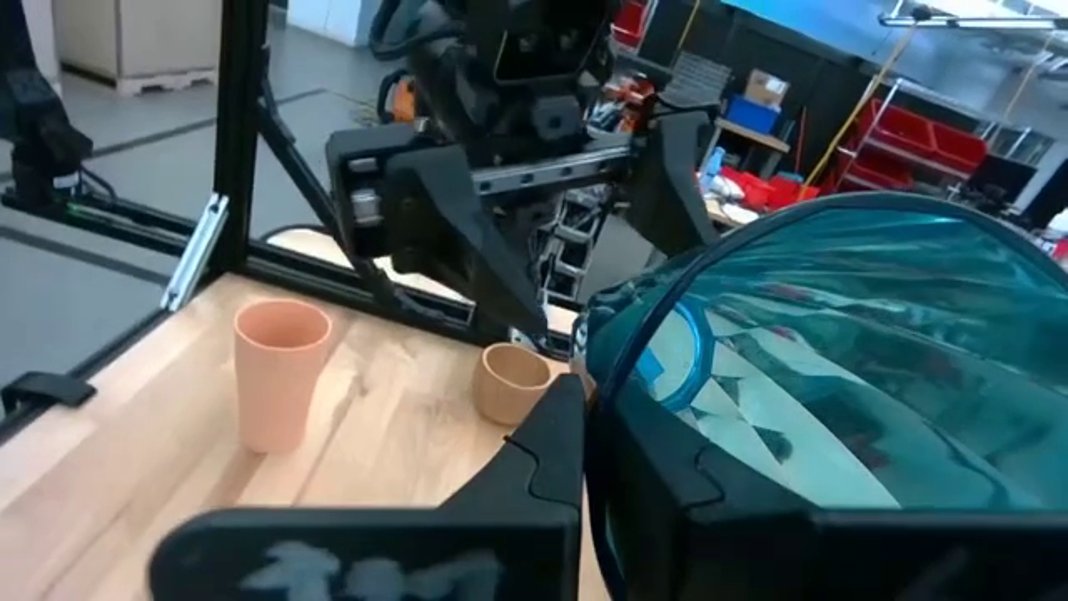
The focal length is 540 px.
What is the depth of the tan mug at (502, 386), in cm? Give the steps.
True span ≈ 9.9 cm
Edge pixels: (482, 416), (529, 349)
Apparent span = √((529 - 482)² + (416 - 349)²) = 82 px
Distance from the camera = focal length · true span / apparent span = 540 · 9.9 / 82 = 65.2 cm
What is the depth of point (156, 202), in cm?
241.6
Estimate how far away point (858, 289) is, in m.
0.134
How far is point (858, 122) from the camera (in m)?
4.377
